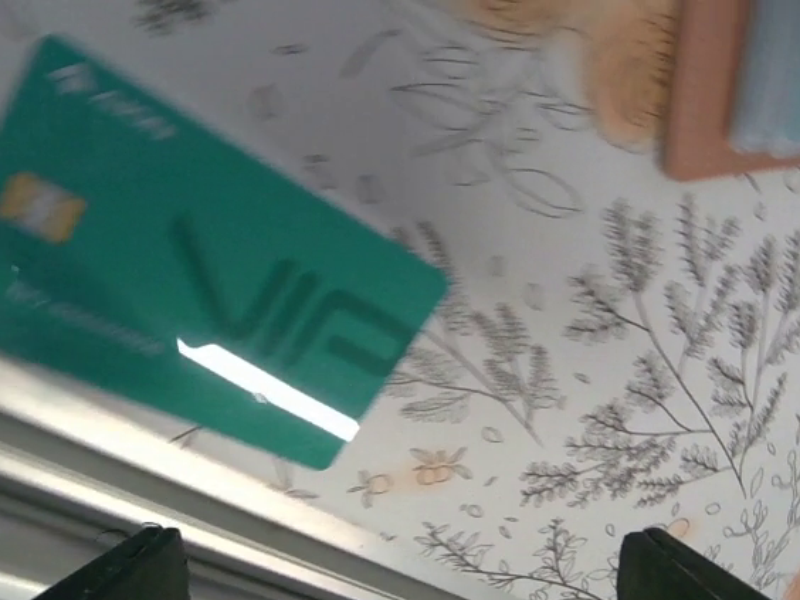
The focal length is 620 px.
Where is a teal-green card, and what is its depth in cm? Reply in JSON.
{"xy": [146, 265], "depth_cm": 11.2}
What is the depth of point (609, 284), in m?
0.15
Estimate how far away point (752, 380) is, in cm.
17.8
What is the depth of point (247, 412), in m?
0.13
